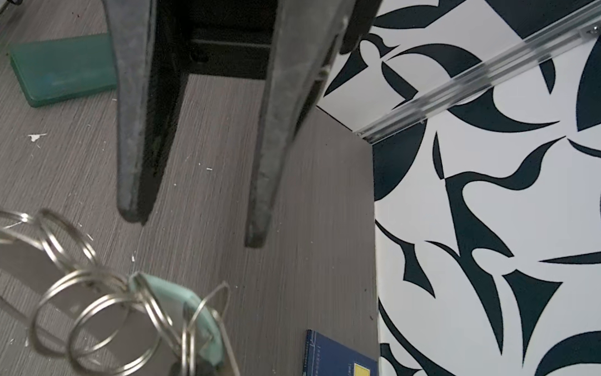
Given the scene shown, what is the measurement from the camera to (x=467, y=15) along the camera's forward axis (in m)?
0.71

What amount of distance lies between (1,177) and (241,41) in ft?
1.16

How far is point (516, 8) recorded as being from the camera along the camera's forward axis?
0.70m

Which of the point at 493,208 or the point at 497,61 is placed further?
the point at 497,61

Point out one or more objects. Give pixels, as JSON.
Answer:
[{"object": "silvery key", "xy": [11, 259]}, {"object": "keyring", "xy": [98, 320]}]

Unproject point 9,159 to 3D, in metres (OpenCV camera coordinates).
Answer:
(-0.318, -0.028, 0.343)

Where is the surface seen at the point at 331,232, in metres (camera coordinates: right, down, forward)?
(0.042, 0.072, 0.700)

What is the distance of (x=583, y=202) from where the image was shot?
0.63m

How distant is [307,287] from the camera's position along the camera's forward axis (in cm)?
61.5

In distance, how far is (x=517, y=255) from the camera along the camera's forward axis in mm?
656

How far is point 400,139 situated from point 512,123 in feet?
0.67

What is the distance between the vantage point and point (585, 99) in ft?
2.24

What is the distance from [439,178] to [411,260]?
0.503 feet

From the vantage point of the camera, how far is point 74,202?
1.262 feet

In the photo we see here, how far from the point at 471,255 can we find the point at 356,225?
0.17 meters

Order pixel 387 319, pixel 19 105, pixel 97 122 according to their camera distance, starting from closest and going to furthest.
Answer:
pixel 19 105
pixel 97 122
pixel 387 319

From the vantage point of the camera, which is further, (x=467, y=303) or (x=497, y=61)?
(x=497, y=61)

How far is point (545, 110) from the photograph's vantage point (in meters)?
0.71
